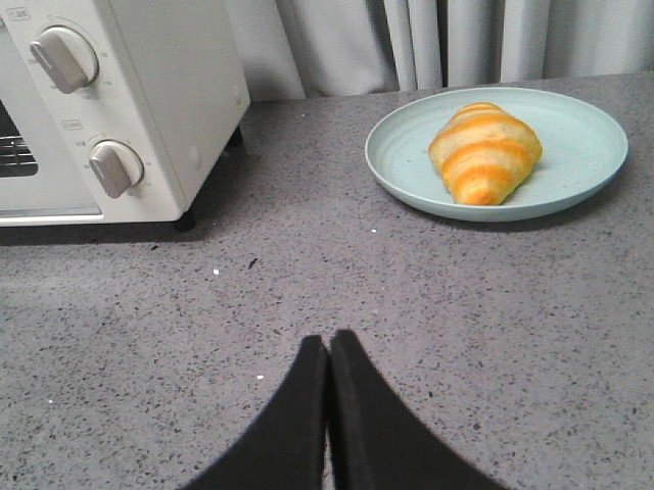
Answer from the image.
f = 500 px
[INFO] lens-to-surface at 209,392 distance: 11.2 inches
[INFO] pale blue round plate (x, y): 410,168
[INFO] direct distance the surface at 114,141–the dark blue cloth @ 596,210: no dark blue cloth visible
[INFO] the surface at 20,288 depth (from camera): 15.1 inches
